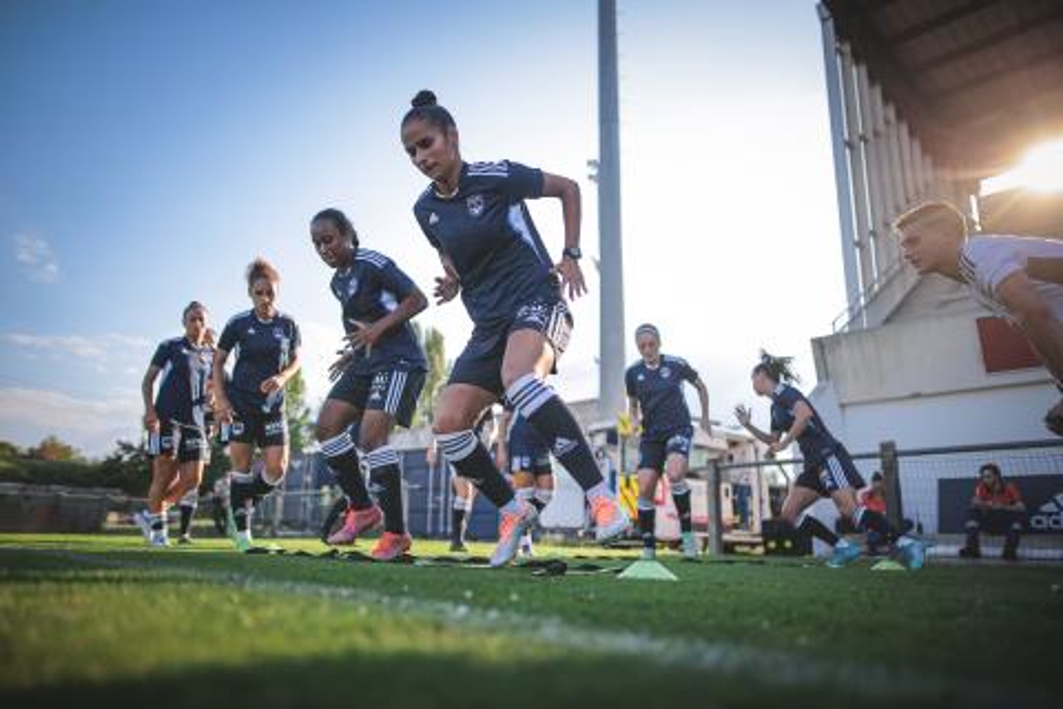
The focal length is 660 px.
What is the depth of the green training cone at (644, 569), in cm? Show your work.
Endpoints: (617, 575), (678, 577)
Actual size ≈ 31.5 cm
Size in pixels = √((678 - 617)² + (577 - 575)²) = 61 px
Distance = focal length × actual size / size in pixels = 660 × 31.5 / 61 = 340.8 cm
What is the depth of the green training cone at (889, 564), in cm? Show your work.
Endpoints: (870, 568), (909, 568)
Actual size ≈ 32.4 cm
Size in pixels = 909 - 870 = 39 px
Distance = focal length × actual size / size in pixels = 660 × 32.4 / 39 = 548.3 cm
